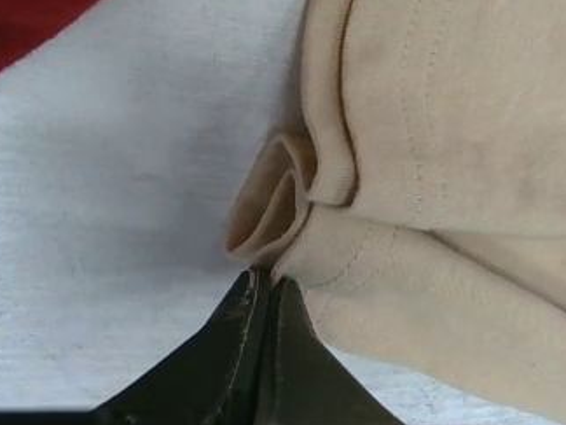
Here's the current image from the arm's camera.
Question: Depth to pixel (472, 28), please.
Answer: 156 mm.

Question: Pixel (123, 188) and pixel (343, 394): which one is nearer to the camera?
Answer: Pixel (343, 394).

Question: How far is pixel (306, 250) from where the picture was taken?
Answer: 159 mm.

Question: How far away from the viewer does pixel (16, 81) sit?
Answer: 136 mm.

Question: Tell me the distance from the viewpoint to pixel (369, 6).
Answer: 147 mm.

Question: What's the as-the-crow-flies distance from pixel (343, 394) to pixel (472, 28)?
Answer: 103 mm.

